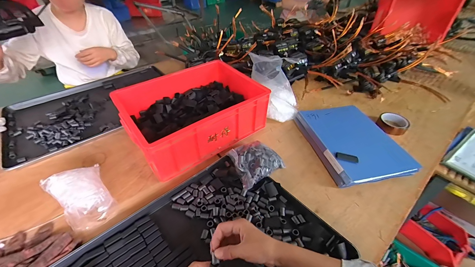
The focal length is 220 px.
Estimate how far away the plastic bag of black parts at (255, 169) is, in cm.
59.9
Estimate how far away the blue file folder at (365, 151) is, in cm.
69.1
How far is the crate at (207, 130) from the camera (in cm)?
71.3
